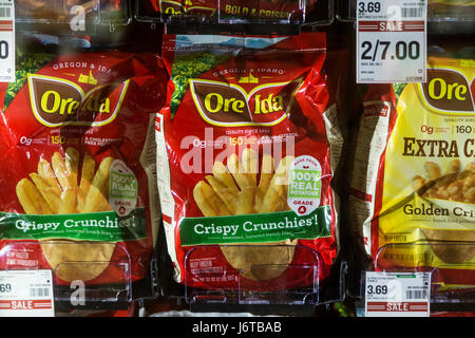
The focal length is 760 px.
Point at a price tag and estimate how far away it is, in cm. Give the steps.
Position in the image: (397, 294)
Opposite edges: (365, 295), (430, 294)
Size in the image = √((430 - 365)² + (295 - 294)²) = 65 px
Physical size ≈ 7.5 cm
Depth = focal length · physical size / size in the image = 760 · 7.5 / 65 = 87.7 cm
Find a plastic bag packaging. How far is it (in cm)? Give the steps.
Position in the image: (248, 162)
Opposite edges: (242, 37), (254, 288)
Size in the image = √((254 - 242)² + (288 - 37)²) = 251 px
Physical size ≈ 30.0 cm
Depth = focal length · physical size / size in the image = 760 · 30.0 / 251 = 90.8 cm
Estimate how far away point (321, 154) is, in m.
0.91
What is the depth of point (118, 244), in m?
0.92
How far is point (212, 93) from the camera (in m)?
0.92
